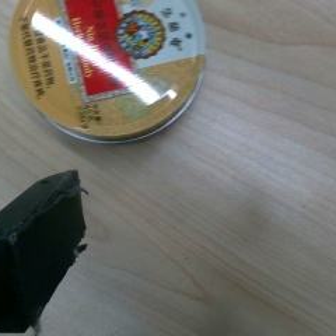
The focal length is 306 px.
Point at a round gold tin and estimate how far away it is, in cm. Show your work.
Pixel: (107, 66)
Edge pixels: (16, 71), (202, 71)
Span in pixels = 202 - 16 = 186 px
Physical span ~ 6.5 cm
Depth = focal length * physical span / span in pixels = 306 * 6.5 / 186 = 10.7 cm
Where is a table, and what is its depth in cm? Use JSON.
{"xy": [311, 105], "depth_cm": 13.6}
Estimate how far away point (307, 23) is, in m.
0.139
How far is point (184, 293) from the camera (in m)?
0.125
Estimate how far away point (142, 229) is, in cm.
12.5
